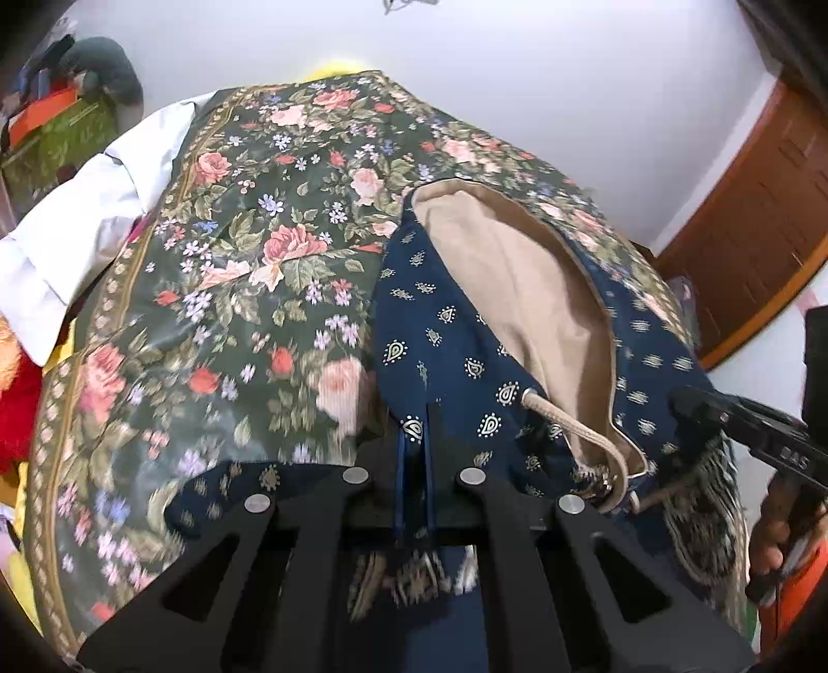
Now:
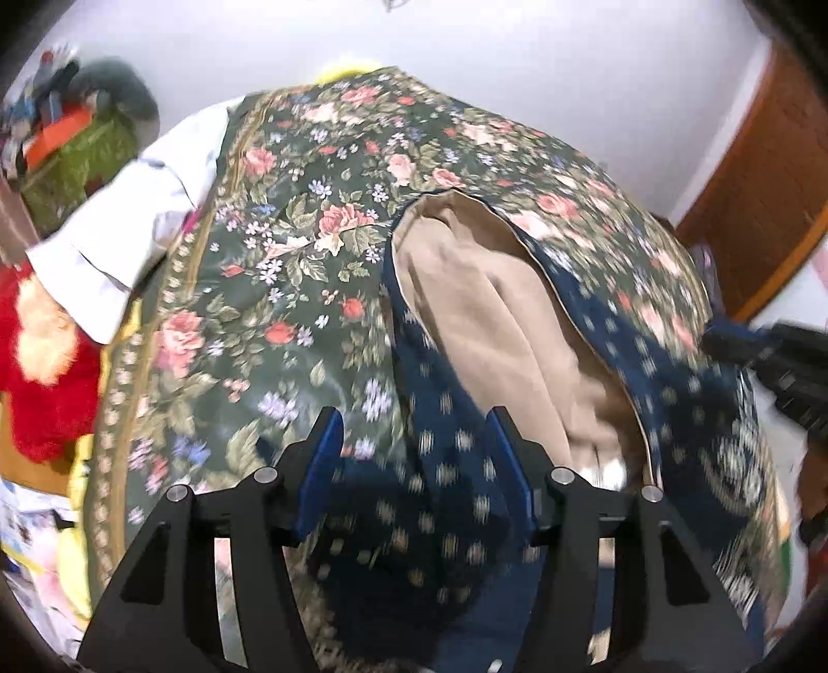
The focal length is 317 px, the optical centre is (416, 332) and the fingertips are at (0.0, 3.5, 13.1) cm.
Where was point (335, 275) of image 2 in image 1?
[269, 316]
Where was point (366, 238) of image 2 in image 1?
[310, 271]
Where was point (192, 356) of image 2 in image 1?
[113, 400]
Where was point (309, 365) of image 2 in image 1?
[232, 422]
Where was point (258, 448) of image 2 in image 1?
[166, 513]
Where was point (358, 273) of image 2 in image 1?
[294, 315]
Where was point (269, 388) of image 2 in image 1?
[189, 444]
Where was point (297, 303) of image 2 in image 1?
[224, 347]
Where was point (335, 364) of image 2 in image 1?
[261, 424]
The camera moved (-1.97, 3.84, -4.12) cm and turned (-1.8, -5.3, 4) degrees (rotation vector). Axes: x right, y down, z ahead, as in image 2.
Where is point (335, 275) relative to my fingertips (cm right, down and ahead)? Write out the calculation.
Same point in image 1: (269, 316)
Lens distortion: small
Corrected for the turn = (269, 316) rotated by (1.8, 5.3, -4) degrees = (302, 316)
Shift in y = 316 - 275 = 41 px
Pixels from centre = 316 - 332 = -16 px
Depth = (focal length · move down - pixels from centre · move ahead) / shift = (317 · 3.84 - (-16) · (-4.12)) / 41 = (1217.28 - 65.92) / 41 = 1151.36 / 41 = 28.1 cm
Right of the camera ≈ -7.4 cm
Down from the camera ≈ -5.2 cm
From the fingertips = (right, down, depth) - fingertips = (-7.4, -5.2, 28.1) - (0.0, 3.5, 13.1) = (-7.4, -8.7, 15.0) cm
Would the fingertips close on that exact spot? no
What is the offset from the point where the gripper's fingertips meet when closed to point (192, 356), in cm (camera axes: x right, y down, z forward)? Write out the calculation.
Same point in image 1: (113, 400)
Lens distortion: too large to triangulate
Estimated depth ≈ 20.1 cm
Right of the camera ≈ -17.5 cm
Down from the camera ≈ 1.9 cm
From the fingertips = (right, down, depth) - fingertips = (-17.5, 1.9, 20.1) - (0.0, 3.5, 13.1) = (-17.5, -1.6, 7.0) cm
Would the fingertips close on that exact spot? no
